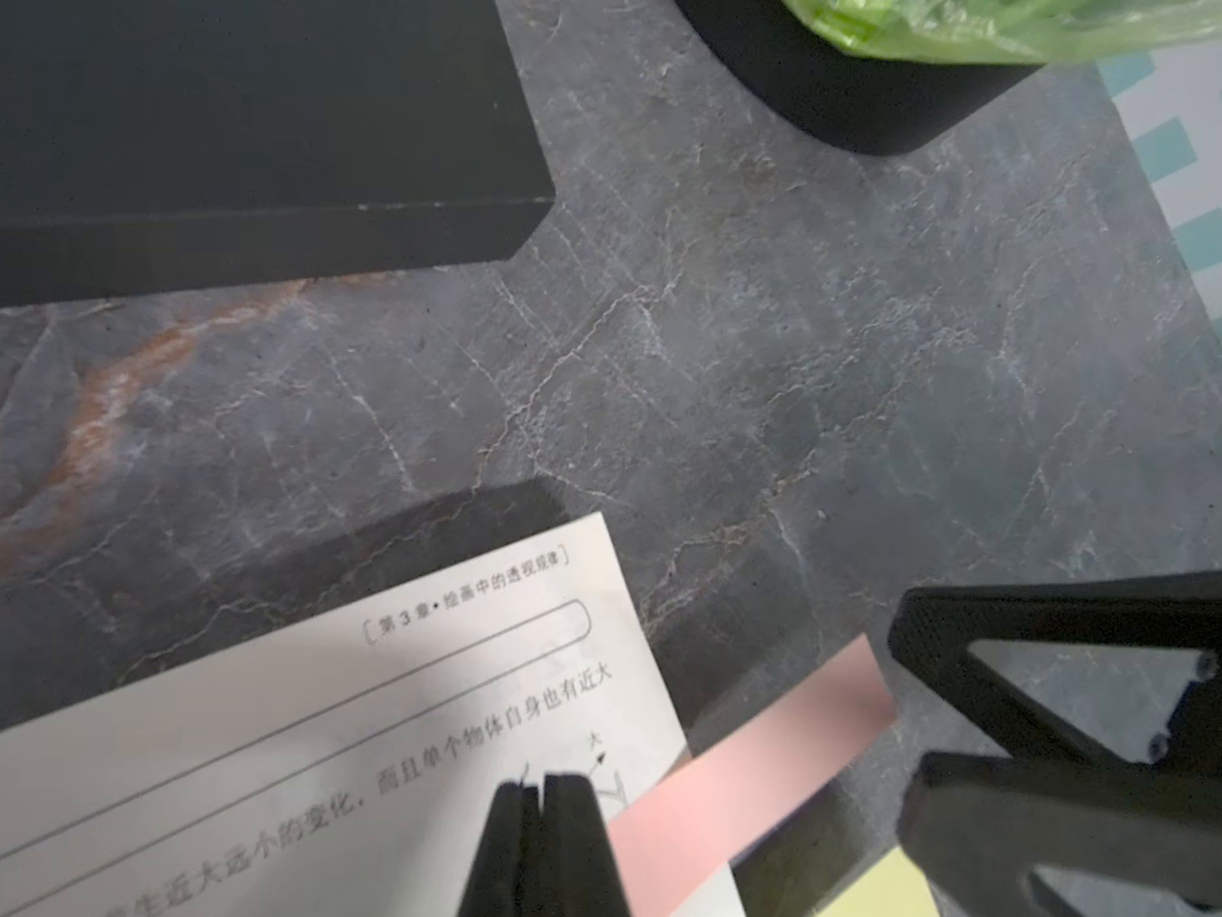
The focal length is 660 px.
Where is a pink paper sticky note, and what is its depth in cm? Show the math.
Location: (724, 799)
Opposite edges: (717, 745), (781, 820)
Size in pixels = √((781 - 717)² + (820 - 745)²) = 99 px
Physical size ≈ 1.9 cm
Depth = focal length × physical size / size in pixels = 660 × 1.9 / 99 = 12.7 cm
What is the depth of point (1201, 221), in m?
0.415
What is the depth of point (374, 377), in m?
0.139
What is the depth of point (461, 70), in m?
0.139
